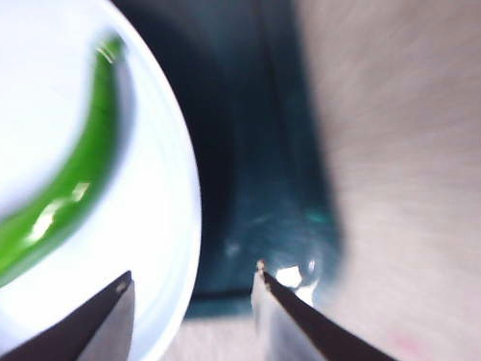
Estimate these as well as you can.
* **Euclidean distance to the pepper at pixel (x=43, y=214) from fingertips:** 9.7 cm
